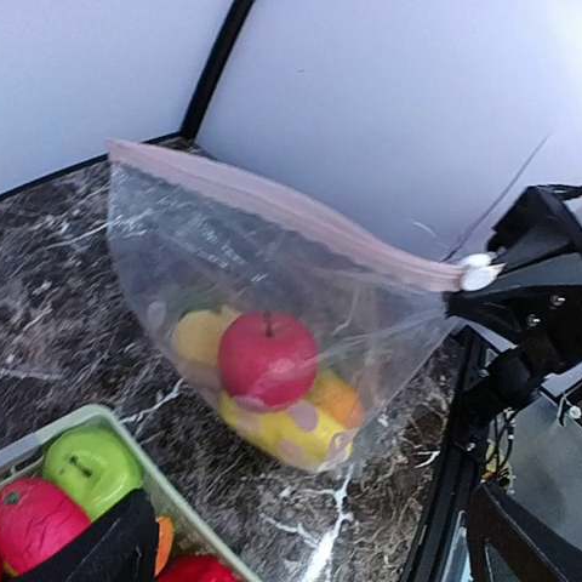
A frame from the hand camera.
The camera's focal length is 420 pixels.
What is the depth value of the green apple at (89, 461) (cm)? Round it. 25 cm
Identify whether the tomato at (35, 518) is left or right of the gripper in the image. Left
Does the end effector need a leftward or rightward shift to align with the green apple at (89, 461)? Left
Moving forward 3 cm along where it's aimed, does the hand stay short of the tomato at (35, 518)? Yes or no? Yes
